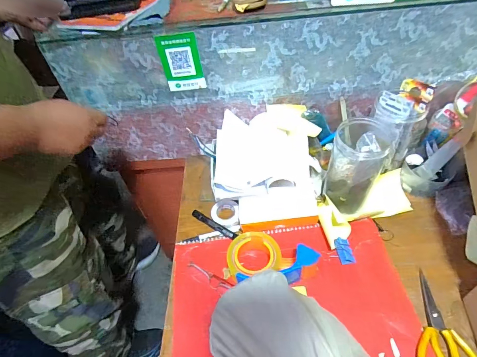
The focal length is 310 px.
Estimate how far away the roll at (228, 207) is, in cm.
67.9
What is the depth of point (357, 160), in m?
0.57
